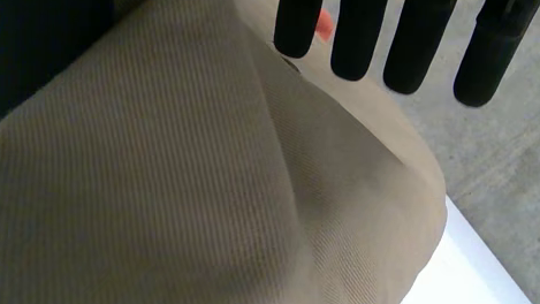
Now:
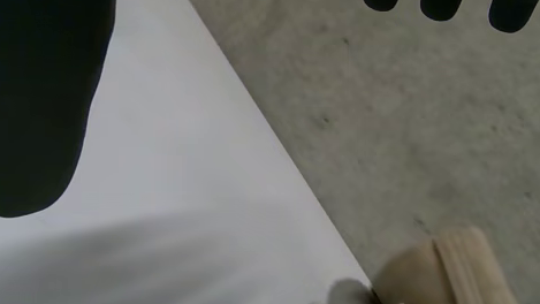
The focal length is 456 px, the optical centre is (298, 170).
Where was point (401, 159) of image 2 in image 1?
out of view
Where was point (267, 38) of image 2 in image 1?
[520, 196]
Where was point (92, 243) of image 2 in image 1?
out of view
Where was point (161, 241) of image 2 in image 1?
out of view
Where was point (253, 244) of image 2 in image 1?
out of view
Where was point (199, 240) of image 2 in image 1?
out of view
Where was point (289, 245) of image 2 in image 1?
out of view
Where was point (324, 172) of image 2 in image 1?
out of view
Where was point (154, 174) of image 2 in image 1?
out of view
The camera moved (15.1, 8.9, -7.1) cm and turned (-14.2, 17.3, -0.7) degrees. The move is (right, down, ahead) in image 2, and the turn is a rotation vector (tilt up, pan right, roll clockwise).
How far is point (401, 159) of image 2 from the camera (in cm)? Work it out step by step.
Match in image 1: out of view, so can't triangulate
Depth ≈ 64.9 cm
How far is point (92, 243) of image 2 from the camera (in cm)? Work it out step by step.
Match in image 1: out of view, so can't triangulate
Depth ≈ 25.8 cm
